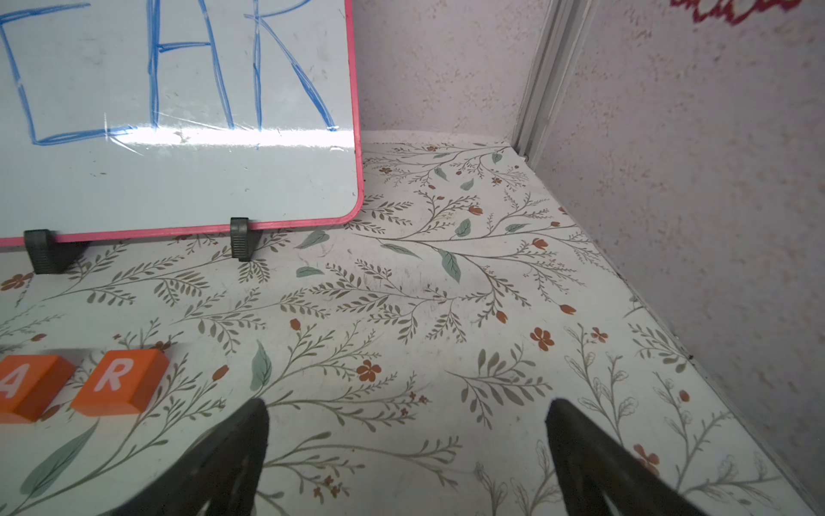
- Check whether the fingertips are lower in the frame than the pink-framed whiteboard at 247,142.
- Yes
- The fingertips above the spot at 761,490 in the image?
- Yes
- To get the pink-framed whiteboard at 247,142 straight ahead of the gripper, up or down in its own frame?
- Up
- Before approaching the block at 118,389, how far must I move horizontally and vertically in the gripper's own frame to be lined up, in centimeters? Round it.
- Left: 16 cm; down: 4 cm
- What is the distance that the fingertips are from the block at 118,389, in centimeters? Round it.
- 17 cm
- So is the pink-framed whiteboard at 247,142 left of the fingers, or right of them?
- Left
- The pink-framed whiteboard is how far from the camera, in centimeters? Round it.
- 24 cm
